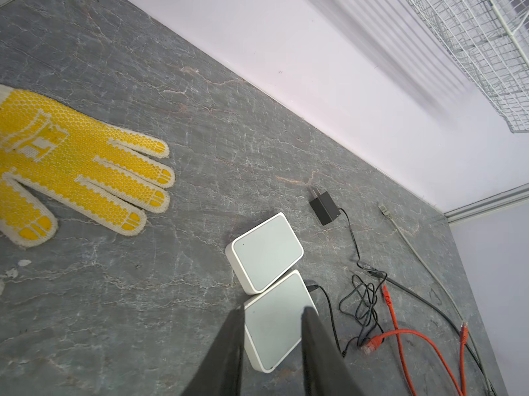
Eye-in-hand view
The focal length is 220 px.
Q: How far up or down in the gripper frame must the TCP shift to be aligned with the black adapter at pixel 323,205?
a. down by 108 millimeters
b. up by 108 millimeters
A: a. down by 108 millimeters
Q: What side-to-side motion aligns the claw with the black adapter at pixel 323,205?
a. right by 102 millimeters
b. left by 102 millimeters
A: a. right by 102 millimeters
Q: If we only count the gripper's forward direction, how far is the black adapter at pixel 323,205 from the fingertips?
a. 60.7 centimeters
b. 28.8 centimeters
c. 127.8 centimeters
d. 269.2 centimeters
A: b. 28.8 centimeters
